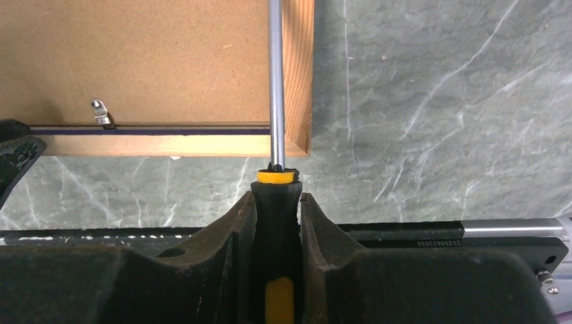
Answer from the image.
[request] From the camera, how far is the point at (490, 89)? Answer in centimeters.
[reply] 16.6 cm
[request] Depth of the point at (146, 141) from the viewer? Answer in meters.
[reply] 0.170 m
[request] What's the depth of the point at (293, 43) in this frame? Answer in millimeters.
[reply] 139 mm
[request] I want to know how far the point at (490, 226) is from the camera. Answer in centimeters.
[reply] 23.1 cm
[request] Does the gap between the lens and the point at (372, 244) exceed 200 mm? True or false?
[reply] True
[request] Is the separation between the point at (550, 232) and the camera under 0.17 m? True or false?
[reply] False
